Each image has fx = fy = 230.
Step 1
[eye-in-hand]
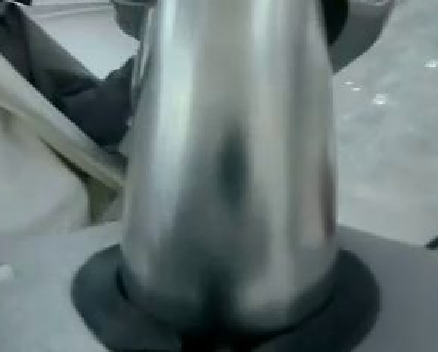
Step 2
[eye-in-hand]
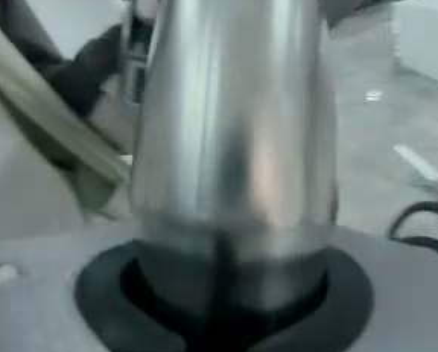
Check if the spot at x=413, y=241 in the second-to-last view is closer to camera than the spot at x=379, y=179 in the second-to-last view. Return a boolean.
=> true
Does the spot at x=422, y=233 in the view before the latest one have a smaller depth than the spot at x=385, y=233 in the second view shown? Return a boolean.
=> true
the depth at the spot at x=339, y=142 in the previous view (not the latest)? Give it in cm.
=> 140.5 centimeters
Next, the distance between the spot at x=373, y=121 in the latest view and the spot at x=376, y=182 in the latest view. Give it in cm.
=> 52.2 centimeters
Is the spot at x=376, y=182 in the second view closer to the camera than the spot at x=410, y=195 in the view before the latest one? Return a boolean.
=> false
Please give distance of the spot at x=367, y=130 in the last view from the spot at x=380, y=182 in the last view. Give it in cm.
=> 43.7 centimeters
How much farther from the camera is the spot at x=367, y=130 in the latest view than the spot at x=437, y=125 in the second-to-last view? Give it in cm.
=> 41.1 centimeters
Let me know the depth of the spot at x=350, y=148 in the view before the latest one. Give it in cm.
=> 130.7 centimeters
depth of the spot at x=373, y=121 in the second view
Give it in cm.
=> 135.0 centimeters
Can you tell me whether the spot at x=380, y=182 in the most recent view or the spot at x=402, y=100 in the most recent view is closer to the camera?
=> the spot at x=380, y=182 in the most recent view
